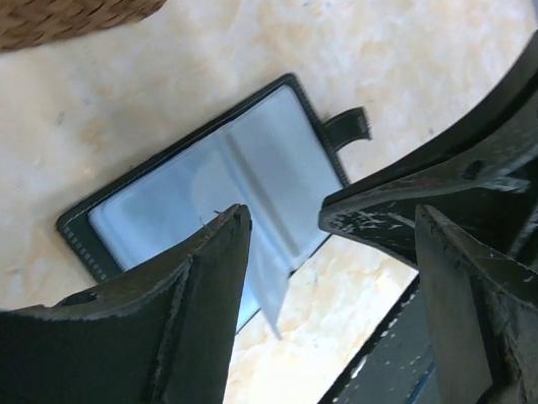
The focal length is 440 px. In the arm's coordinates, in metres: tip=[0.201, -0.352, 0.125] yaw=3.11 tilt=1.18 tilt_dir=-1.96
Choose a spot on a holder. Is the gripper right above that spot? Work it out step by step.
Holder: at (219, 180)
Going straight down, the gripper lands at: (196, 224)
Gap right in the image: about 0.008 m
Gap up in the image: about 0.023 m
Image right, in the arm's axes = (cos(yaw), sin(yaw)) = (cos(3.11), sin(3.11)) = (-1.000, 0.032)
Image up, in the arm's axes = (-sin(yaw), cos(yaw)) = (-0.032, -1.000)
Move = gap right * image right + gap up * image up = 0.008 * (-1.000, 0.032) + 0.023 * (-0.032, -1.000) = (-0.009, -0.023) m
Target = tip + move = (0.201, -0.352) + (-0.009, -0.023) = (0.192, -0.375) m
Distance to move = sqrt((-0.009)^2 + (-0.023)^2) = 0.025 m
Lined up (within 0.02 m)? 0.025 >= 0.02, so no
